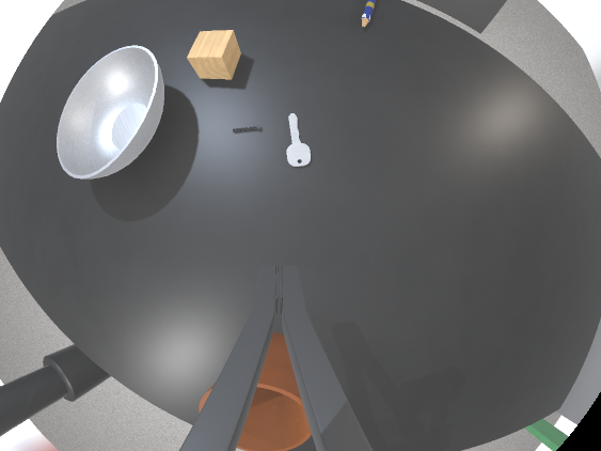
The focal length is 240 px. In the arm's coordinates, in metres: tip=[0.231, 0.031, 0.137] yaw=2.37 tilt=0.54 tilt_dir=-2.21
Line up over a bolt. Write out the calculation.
Bolt: pixel (247, 128)
Going straight down, the gripper lands at: (287, 253)
Offset right in the image ≈ -0.039 m
Offset up in the image ≈ 0.113 m
Image right, in the arm's axes = (cos(yaw), sin(yaw)) = (cos(2.37), sin(2.37)) = (-0.717, 0.697)
Image up, in the arm's axes = (-sin(yaw), cos(yaw)) = (-0.697, -0.717)
Move = offset right * image right + offset up * image up = -0.039 * (-0.717, 0.697) + 0.113 * (-0.697, -0.717) = (-0.051, -0.108) m
New position = tip + move = (0.231, 0.031) + (-0.051, -0.108) = (0.180, -0.077) m
Length of the move = sqrt((-0.051)^2 + (-0.108)^2) = 0.119 m
Lined up already (within 0.02 m)? 0.119 >= 0.02, so no
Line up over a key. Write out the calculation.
Key: pixel (297, 146)
Going straight down, the gripper lands at: (287, 253)
Offset right in the image ≈ 0.008 m
Offset up in the image ≈ 0.094 m
Image right, in the arm's axes = (cos(yaw), sin(yaw)) = (cos(2.37), sin(2.37)) = (-0.717, 0.697)
Image up, in the arm's axes = (-sin(yaw), cos(yaw)) = (-0.697, -0.717)
Move = offset right * image right + offset up * image up = 0.008 * (-0.717, 0.697) + 0.094 * (-0.697, -0.717) = (-0.071, -0.062) m
New position = tip + move = (0.231, 0.031) + (-0.071, -0.062) = (0.160, -0.031) m
Length of the move = sqrt((-0.071)^2 + (-0.062)^2) = 0.094 m
Lined up already (within 0.02 m)? 0.094 >= 0.02, so no
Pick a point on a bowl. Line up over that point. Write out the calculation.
Bowl: pixel (111, 113)
Going straight down, the gripper lands at: (287, 253)
Offset right in the image ≈ -0.219 m
Offset up in the image ≈ 0.151 m
Image right, in the arm's axes = (cos(yaw), sin(yaw)) = (cos(2.37), sin(2.37)) = (-0.717, 0.697)
Image up, in the arm's axes = (-sin(yaw), cos(yaw)) = (-0.697, -0.717)
Move = offset right * image right + offset up * image up = -0.219 * (-0.717, 0.697) + 0.151 * (-0.697, -0.717) = (0.052, -0.261) m
New position = tip + move = (0.231, 0.031) + (0.052, -0.261) = (0.283, -0.230) m
Length of the move = sqrt(0.052^2 + (-0.261)^2) = 0.266 m
Lined up already (within 0.02 m)? 0.266 >= 0.02, so no
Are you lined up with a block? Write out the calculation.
Block: pixel (215, 55)
Going straight down, the gripper lands at: (287, 253)
Offset right in the image ≈ -0.068 m
Offset up in the image ≈ 0.179 m
Image right, in the arm's axes = (cos(yaw), sin(yaw)) = (cos(2.37), sin(2.37)) = (-0.717, 0.697)
Image up, in the arm's axes = (-sin(yaw), cos(yaw)) = (-0.697, -0.717)
Move = offset right * image right + offset up * image up = -0.068 * (-0.717, 0.697) + 0.179 * (-0.697, -0.717) = (-0.076, -0.176) m
New position = tip + move = (0.231, 0.031) + (-0.076, -0.176) = (0.155, -0.145) m
Length of the move = sqrt((-0.076)^2 + (-0.176)^2) = 0.192 m
Lined up (within 0.02 m)? 0.192 >= 0.02, so no
